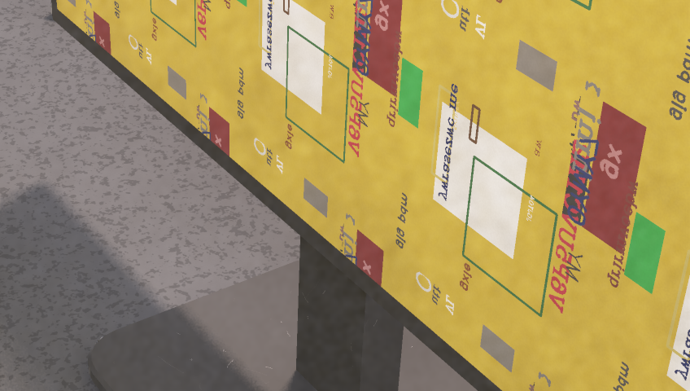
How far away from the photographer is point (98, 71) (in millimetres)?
1004

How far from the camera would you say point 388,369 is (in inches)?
26.62

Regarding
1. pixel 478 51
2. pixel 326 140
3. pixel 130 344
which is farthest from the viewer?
pixel 130 344

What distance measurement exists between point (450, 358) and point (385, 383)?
0.110 meters

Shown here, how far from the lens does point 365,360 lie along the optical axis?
662mm

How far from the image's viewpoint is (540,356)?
52.2 centimetres

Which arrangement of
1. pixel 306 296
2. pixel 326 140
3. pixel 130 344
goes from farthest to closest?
1. pixel 130 344
2. pixel 306 296
3. pixel 326 140

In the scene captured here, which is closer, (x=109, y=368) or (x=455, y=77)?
(x=455, y=77)

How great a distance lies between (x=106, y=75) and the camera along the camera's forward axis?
1.000 meters

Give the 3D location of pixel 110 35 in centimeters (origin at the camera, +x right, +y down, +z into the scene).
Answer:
(-13.3, -9.0, 76.7)

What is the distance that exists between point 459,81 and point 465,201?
0.050 metres

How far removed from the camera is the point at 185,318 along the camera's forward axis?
2.469 ft

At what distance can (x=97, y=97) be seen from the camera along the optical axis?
972 mm

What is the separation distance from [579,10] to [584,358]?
0.433ft

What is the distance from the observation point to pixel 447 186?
540 millimetres

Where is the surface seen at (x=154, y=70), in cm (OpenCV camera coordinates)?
(-10.3, -6.7, 73.2)

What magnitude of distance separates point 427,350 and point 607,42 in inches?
12.96

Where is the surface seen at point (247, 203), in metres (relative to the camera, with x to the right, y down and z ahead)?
(-0.062, 0.005, 0.868)

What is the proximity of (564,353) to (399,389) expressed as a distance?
21.4cm

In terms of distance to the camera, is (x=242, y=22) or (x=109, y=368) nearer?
(x=242, y=22)

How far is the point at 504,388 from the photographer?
549mm

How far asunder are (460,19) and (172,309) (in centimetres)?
32.1
